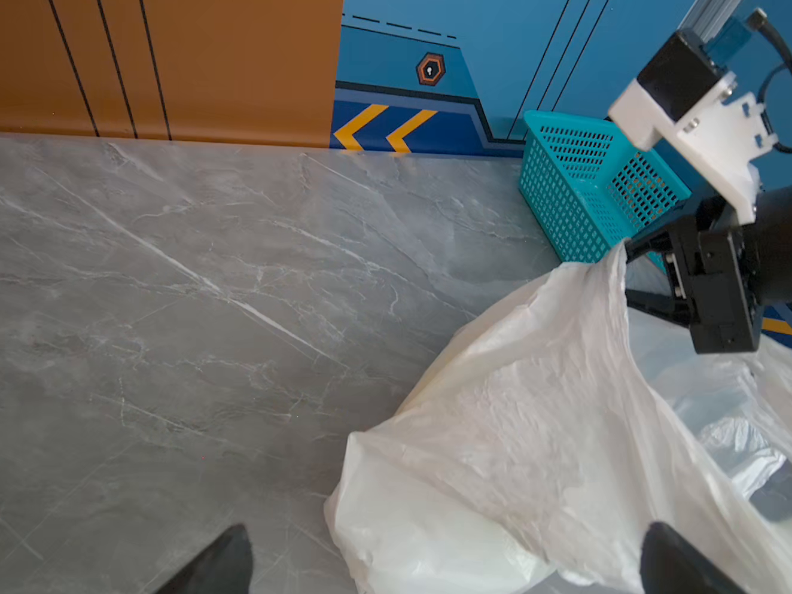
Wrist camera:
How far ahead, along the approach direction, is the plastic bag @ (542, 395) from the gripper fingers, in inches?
around 4.0 inches
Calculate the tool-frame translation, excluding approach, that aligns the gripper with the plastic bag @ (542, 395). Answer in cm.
4.5 centimetres to the right / 3.5 centimetres down
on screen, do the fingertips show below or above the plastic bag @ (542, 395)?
below
